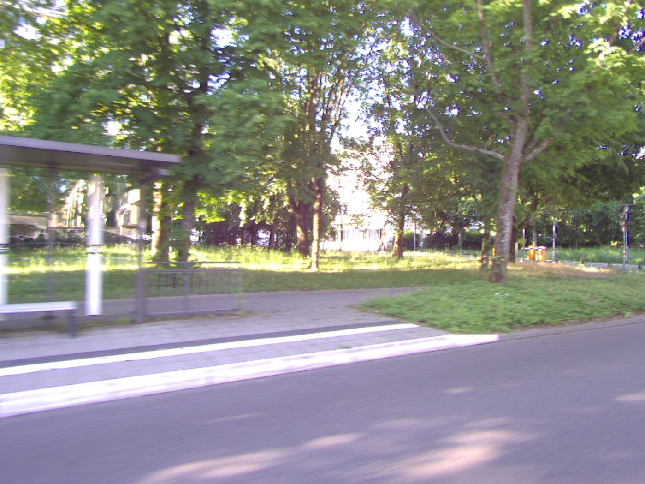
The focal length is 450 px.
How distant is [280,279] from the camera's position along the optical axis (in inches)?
497

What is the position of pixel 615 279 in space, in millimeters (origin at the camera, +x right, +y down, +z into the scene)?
(7923, 978, 13009)

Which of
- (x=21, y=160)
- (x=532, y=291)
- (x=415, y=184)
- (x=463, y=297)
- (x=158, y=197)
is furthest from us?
(x=415, y=184)

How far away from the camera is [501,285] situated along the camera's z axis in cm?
1016

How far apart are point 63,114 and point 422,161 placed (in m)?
10.6

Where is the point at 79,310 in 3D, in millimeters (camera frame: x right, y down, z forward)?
(-4202, 1136, 7571)

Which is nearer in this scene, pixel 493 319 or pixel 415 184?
pixel 493 319

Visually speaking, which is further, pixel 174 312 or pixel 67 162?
pixel 174 312

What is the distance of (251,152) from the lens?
30.1ft

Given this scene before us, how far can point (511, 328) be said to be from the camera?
26.7 ft

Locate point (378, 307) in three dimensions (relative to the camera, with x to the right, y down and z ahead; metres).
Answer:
(1.07, 1.23, 8.96)

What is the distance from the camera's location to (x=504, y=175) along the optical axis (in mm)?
10735

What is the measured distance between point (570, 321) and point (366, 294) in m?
4.17

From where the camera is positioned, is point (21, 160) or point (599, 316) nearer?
point (21, 160)

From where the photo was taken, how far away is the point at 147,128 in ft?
33.3

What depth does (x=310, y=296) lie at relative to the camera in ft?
33.9

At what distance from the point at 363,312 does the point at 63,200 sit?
8.47 meters

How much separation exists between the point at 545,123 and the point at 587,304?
12.2 ft

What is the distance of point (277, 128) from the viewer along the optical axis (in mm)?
8993

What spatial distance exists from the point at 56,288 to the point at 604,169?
915 inches

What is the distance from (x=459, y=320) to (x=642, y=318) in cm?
517

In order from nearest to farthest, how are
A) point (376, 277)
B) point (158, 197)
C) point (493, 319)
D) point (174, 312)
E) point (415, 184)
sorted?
1. point (174, 312)
2. point (493, 319)
3. point (376, 277)
4. point (158, 197)
5. point (415, 184)

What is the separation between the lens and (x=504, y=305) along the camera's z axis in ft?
28.8
